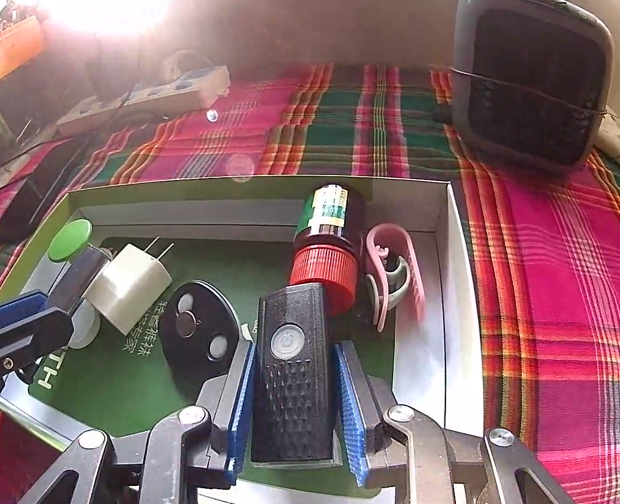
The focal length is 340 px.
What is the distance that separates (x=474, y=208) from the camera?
18.9 centimetres

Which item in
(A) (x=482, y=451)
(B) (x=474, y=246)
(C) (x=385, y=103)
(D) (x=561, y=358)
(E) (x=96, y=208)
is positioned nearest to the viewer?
(A) (x=482, y=451)

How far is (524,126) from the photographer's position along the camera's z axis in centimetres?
18.6

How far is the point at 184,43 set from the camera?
0.370 meters

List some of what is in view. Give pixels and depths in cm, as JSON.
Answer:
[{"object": "black flashlight", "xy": [292, 364], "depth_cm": 10.7}, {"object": "black disc", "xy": [196, 331], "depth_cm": 12.4}, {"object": "pink clip", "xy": [395, 271], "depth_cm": 14.5}, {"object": "shallow box", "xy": [436, 205], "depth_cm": 15.8}, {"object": "red-capped bottle", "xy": [327, 238], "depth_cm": 13.8}, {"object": "grey heater", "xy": [529, 75], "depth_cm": 16.1}]

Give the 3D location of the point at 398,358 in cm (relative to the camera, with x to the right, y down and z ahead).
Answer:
(3.8, 4.4, 13.3)

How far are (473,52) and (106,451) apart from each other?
264 millimetres

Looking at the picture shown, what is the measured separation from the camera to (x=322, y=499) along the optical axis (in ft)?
0.324

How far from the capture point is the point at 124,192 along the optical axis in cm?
18.3

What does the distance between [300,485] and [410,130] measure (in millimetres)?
253

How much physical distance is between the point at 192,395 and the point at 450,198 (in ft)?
0.472

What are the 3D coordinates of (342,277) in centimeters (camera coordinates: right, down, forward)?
(1.2, 1.0, 12.7)

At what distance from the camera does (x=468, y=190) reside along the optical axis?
0.655ft

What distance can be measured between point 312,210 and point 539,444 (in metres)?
0.146

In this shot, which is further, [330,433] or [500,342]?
[500,342]

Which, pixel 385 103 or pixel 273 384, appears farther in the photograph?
pixel 385 103

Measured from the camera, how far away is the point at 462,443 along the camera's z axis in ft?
0.232

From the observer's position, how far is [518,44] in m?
0.152
